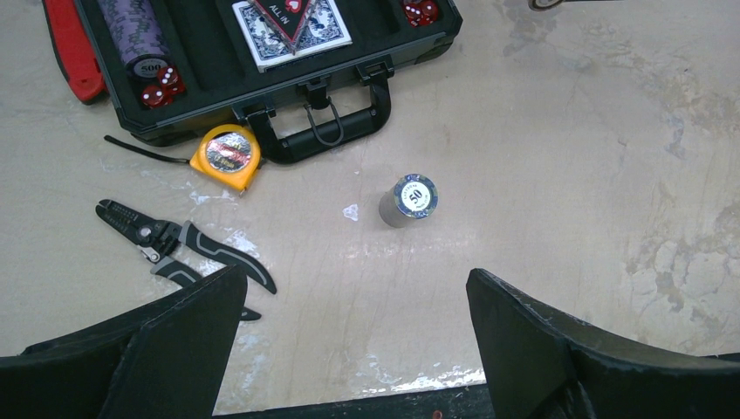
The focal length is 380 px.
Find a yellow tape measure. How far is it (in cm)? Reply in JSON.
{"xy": [227, 156], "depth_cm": 35.1}
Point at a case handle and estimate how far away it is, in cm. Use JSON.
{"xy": [286, 150], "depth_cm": 36.1}
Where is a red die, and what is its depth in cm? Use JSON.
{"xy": [167, 76], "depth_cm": 32.5}
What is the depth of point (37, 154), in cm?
34.1
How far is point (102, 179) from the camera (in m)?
0.35
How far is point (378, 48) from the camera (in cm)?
35.9
